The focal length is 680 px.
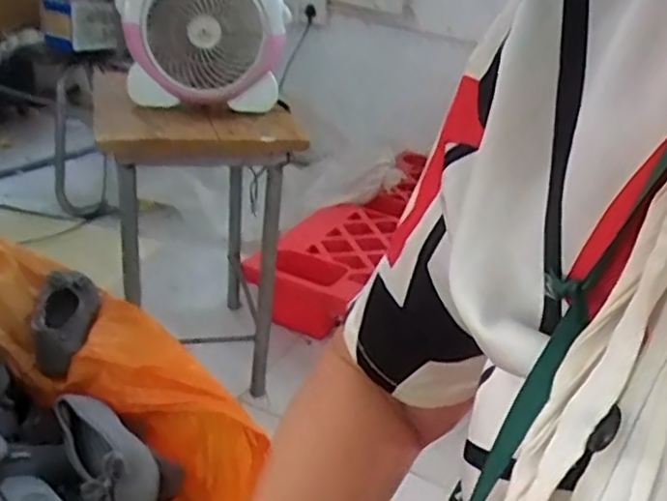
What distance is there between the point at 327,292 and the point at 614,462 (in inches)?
47.70

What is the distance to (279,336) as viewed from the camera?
1356 mm

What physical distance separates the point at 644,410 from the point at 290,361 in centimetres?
120.3

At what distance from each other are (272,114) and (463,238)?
0.940 m

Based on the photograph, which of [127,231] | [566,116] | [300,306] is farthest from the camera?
[300,306]

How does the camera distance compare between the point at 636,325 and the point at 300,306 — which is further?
the point at 300,306

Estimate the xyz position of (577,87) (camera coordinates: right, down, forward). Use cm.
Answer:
(8.9, -6.0, 24.8)

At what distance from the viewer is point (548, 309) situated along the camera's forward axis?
25.3cm

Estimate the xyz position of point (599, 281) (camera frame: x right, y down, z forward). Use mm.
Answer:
(87, 10, 221)

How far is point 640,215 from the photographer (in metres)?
0.206

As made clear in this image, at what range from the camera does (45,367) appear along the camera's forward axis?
1.116m

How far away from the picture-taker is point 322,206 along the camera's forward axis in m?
1.749

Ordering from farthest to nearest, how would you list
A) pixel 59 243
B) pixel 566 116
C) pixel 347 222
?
pixel 59 243, pixel 347 222, pixel 566 116

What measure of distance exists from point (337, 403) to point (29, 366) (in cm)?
92.8

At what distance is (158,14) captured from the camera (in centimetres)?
103.3

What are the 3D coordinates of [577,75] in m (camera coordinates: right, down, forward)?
(0.089, -0.064, 0.247)

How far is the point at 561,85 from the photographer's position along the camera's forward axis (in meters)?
0.249

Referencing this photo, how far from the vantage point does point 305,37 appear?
6.416ft

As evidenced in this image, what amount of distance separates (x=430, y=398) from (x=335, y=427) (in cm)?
5.6

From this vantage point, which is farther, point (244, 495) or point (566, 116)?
point (244, 495)

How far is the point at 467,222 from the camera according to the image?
0.267 meters

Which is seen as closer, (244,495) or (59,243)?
(244,495)

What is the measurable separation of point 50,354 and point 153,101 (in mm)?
465
